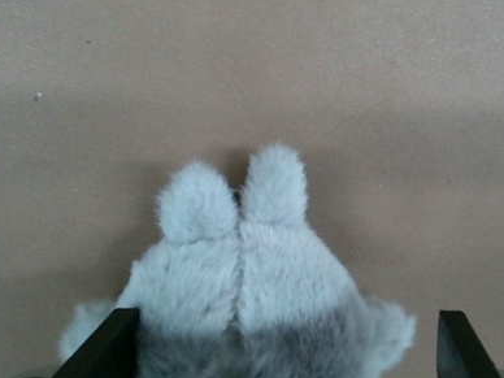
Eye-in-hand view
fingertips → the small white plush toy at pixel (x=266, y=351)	0.027 m
